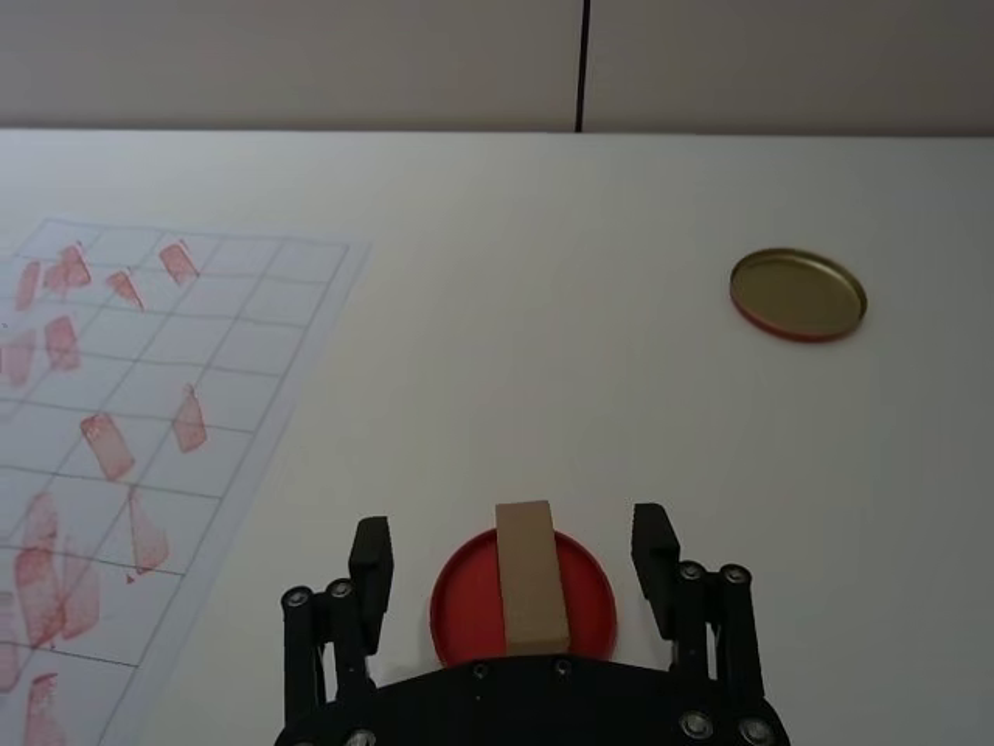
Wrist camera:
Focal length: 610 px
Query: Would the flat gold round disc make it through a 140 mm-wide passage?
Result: yes
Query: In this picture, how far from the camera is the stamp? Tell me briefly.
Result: The depth is 191 mm.
